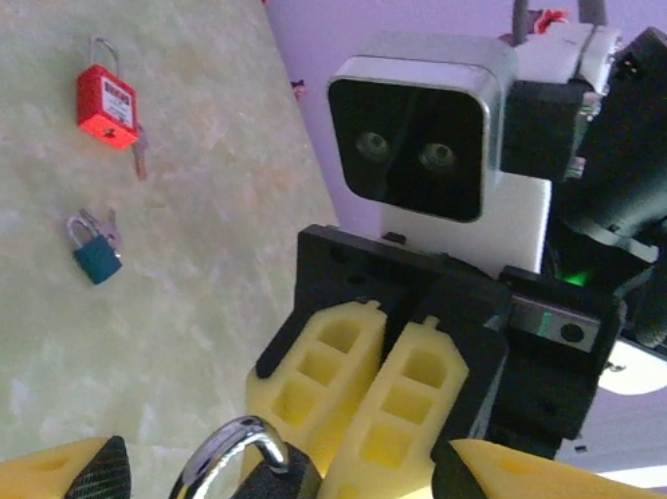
If I push the small teal padlock located at [95, 254] from its right side, will it move away from the centre or toward the centre of the photo? Answer: Away from the centre.
Would the red padlock located at [105, 98] appear on the left or right if this photo were shown unmirrored? Answer: Left.
